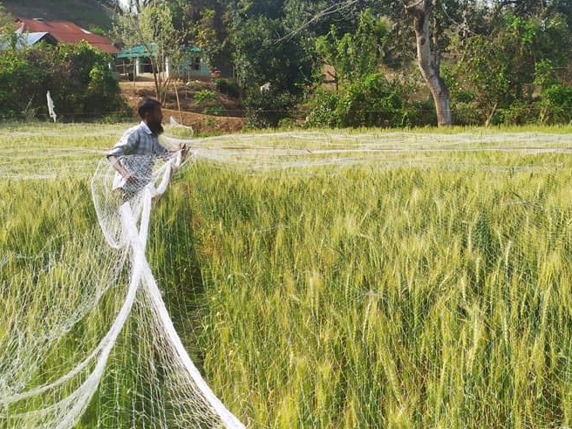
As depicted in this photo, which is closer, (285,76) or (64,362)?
(64,362)

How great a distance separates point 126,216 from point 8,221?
126 cm

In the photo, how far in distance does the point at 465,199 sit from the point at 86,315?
2.05 m

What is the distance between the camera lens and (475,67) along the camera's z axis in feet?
46.3

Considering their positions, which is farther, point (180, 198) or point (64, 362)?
point (180, 198)

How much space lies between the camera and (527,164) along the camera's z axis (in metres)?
4.73

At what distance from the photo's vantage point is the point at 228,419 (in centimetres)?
109

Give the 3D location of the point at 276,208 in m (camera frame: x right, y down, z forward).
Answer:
(-0.05, -0.04, 3.36)

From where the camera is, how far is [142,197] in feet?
8.17

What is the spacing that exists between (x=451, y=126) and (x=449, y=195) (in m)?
9.14

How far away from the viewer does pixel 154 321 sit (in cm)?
177

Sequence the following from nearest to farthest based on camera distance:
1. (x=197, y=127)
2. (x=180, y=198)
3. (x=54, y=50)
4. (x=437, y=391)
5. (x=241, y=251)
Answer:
(x=437, y=391) < (x=241, y=251) < (x=180, y=198) < (x=197, y=127) < (x=54, y=50)

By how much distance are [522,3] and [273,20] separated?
9827 millimetres

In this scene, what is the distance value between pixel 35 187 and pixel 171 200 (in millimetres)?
1032

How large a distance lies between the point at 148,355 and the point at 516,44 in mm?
14316

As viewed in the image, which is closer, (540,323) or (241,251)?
(540,323)

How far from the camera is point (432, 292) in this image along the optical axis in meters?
1.86

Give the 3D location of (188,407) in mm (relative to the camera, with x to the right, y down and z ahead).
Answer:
(-281, 560, 1614)

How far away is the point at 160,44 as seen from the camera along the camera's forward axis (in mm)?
22922

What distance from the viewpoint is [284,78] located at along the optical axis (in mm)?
22128

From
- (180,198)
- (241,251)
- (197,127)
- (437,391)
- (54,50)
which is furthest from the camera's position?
(54,50)

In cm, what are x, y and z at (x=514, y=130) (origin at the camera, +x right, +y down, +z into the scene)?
(428, -157, 1004)

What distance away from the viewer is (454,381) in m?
1.47
